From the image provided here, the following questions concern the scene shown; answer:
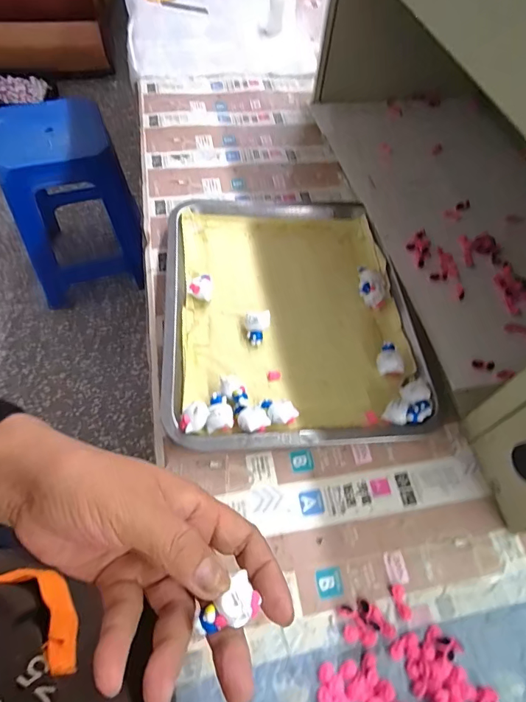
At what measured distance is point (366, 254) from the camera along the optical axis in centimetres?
50.4

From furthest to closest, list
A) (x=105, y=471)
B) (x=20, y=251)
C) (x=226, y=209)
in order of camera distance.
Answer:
(x=20, y=251) > (x=226, y=209) > (x=105, y=471)

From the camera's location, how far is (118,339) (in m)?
1.282

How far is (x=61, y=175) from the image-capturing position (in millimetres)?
1048

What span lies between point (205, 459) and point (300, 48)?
80.9cm

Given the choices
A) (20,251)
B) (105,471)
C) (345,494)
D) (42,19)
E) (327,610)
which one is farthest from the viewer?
(42,19)

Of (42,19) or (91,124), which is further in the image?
(42,19)

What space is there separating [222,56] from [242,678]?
92.6cm

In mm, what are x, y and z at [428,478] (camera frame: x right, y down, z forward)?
(147, 113, 372)

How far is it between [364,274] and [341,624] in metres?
0.336

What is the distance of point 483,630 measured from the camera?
31.4 cm

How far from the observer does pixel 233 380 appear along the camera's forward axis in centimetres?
38.1

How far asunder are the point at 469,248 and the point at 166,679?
20.71 inches

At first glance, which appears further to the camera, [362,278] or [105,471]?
[362,278]

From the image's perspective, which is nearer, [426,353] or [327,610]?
[327,610]

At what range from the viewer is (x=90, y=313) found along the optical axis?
1332 millimetres

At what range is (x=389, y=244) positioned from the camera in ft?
1.644

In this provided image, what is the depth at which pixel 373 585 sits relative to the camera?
0.324m

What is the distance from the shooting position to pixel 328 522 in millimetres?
346

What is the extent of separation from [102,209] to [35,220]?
0.589 metres

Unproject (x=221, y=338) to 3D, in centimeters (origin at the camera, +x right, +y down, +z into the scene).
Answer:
(-4.3, -1.3, 43.3)

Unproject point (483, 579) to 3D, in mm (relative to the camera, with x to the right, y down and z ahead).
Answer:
(175, 181, 333)

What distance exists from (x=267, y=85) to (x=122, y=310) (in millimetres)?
834
